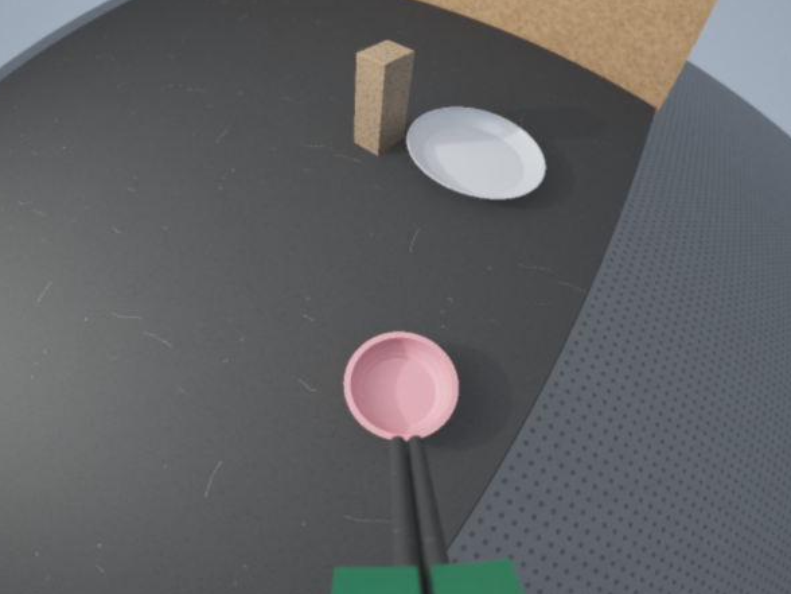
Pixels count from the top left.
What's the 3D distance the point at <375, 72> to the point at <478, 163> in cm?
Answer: 16.1
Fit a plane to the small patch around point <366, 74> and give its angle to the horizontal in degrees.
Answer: 90
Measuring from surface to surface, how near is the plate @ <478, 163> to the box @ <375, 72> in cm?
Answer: 0.7
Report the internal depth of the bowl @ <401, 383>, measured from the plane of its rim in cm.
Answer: 1.8
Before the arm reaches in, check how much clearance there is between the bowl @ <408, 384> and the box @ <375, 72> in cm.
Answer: 23.3
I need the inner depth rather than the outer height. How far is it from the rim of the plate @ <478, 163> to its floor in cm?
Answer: 1.6
